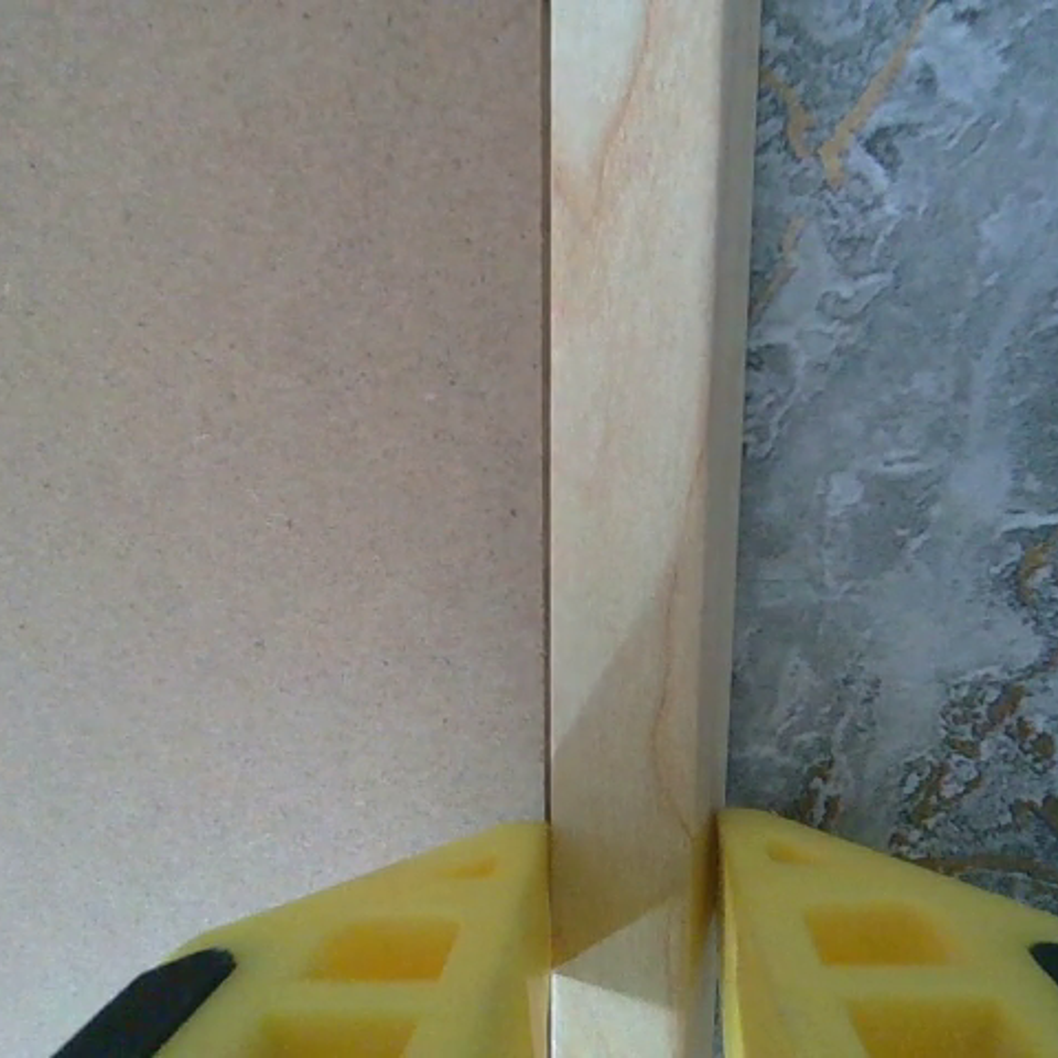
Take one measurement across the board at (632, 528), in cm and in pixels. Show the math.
Real size: about 1.9 cm
Endpoints: (550, 528), (735, 529)
Size in pixels = sqrt((735 - 550)^2 + (529 - 528)^2) = 185 px
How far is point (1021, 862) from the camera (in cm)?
8.7
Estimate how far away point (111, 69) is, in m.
0.11
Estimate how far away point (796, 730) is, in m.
0.09
